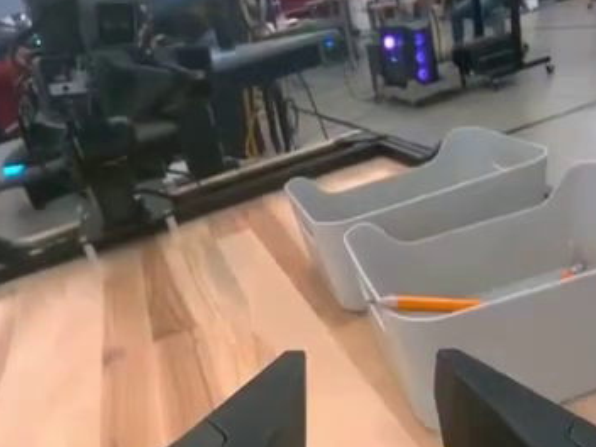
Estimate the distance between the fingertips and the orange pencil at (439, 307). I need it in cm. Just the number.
17.0
